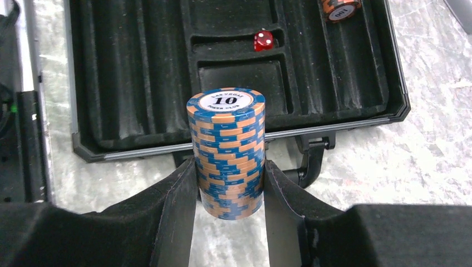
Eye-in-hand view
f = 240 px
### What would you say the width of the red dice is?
about 2.0 centimetres

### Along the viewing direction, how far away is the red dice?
about 25.9 centimetres

